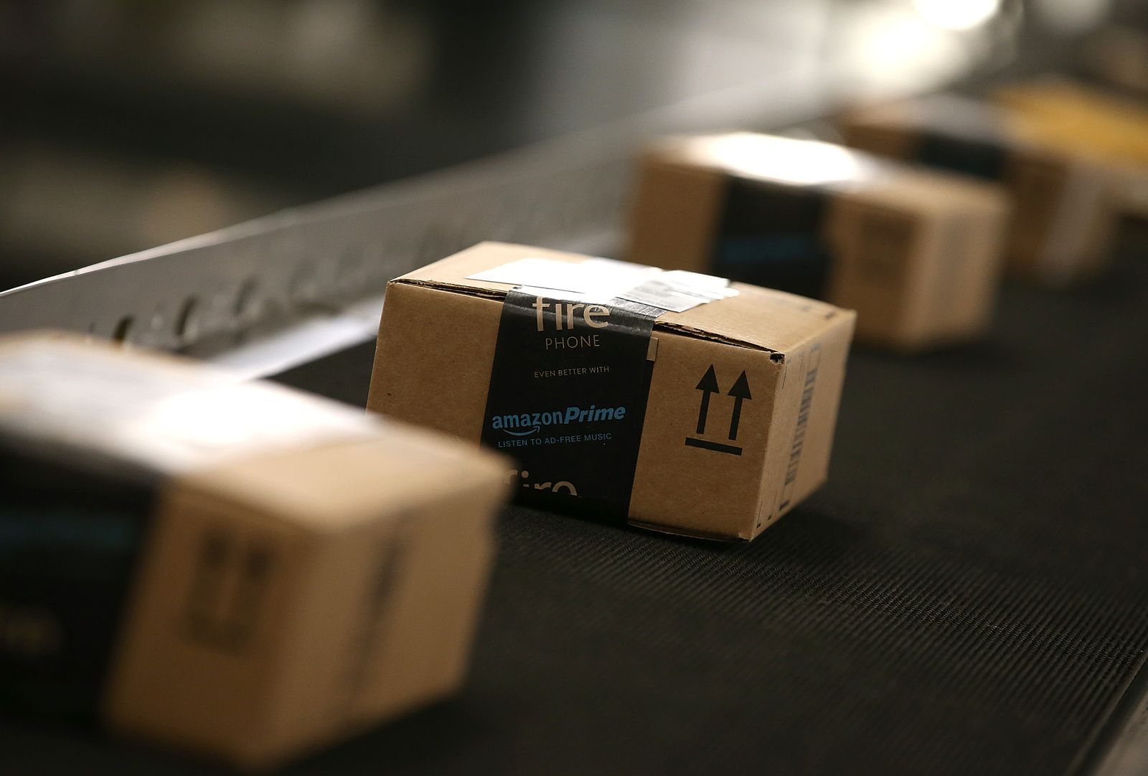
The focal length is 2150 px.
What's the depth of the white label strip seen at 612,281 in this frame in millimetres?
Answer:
About 1046 mm.
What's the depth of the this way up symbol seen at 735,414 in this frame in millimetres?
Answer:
About 981 mm.
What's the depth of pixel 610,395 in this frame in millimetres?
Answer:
About 992 mm.
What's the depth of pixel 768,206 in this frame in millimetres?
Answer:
About 1472 mm.
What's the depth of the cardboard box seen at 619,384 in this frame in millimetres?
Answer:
About 990 mm.
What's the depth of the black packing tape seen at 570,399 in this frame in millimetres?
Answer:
About 995 mm.
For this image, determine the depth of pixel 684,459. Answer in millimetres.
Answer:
About 990 mm.
